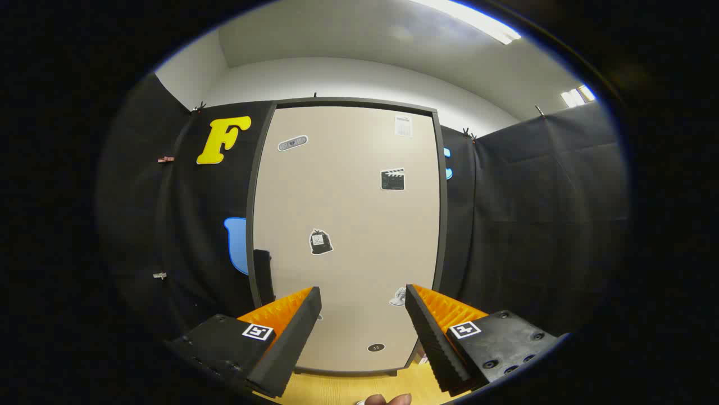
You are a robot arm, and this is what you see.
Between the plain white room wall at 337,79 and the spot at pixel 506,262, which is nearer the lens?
spot at pixel 506,262
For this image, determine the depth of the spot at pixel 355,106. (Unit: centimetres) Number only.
33
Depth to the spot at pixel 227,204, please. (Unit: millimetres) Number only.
655
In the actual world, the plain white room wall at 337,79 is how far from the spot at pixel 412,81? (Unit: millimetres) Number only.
509
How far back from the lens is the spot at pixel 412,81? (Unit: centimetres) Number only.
93
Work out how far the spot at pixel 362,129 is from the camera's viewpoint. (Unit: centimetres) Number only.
32
